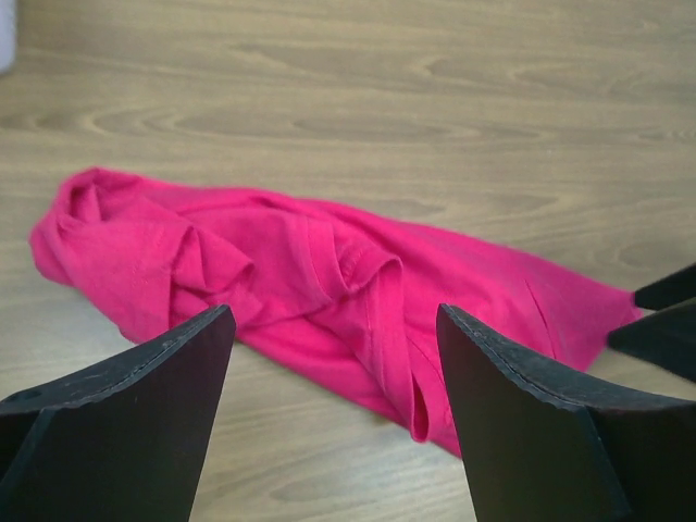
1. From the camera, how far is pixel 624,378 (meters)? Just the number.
0.397
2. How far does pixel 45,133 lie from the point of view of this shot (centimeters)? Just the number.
30.0
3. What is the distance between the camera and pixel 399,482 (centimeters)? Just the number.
31.2
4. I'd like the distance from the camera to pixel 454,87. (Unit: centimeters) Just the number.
42.5
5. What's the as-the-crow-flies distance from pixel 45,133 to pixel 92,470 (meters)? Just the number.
0.317
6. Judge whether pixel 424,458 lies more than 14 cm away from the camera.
yes
